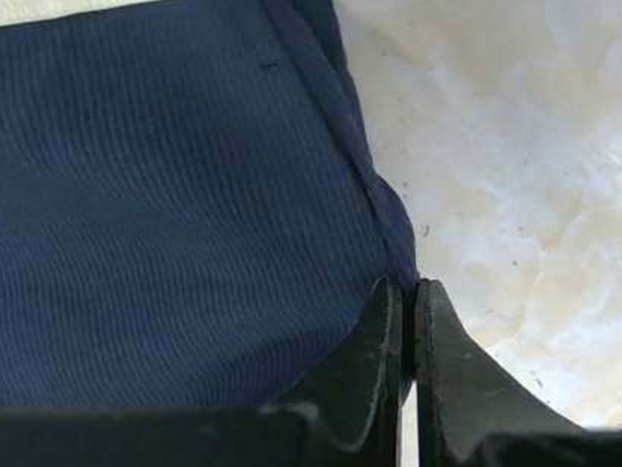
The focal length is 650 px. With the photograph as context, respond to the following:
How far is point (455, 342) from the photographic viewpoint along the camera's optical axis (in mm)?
101

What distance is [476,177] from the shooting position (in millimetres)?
192

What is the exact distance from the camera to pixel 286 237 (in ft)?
0.558

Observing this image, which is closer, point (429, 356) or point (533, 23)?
point (429, 356)

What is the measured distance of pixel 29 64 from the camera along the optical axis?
17.7 cm

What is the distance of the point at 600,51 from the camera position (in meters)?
0.182

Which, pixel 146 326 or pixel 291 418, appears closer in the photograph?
pixel 291 418

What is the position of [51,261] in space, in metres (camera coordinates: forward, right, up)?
(0.185, -0.068, -0.007)

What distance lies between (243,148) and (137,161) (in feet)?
0.088

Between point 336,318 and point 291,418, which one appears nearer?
point 291,418

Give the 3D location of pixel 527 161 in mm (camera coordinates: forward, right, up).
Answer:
(190, 66, 22)

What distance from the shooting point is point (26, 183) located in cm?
18.0

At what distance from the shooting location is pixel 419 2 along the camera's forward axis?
0.605 ft

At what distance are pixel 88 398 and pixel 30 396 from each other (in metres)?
0.016

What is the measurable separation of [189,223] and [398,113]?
6.8 cm

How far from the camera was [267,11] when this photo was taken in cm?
17.8

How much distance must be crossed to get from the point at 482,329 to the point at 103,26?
0.139 metres

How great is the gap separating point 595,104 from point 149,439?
7.22 inches

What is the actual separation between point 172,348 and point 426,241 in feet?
0.259

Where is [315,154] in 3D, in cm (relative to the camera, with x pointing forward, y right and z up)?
(16.8, 0.2, 2.0)

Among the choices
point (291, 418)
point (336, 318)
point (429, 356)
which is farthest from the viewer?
point (336, 318)

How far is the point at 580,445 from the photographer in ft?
0.102

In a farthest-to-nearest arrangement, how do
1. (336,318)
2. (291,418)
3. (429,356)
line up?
(336,318) > (429,356) > (291,418)
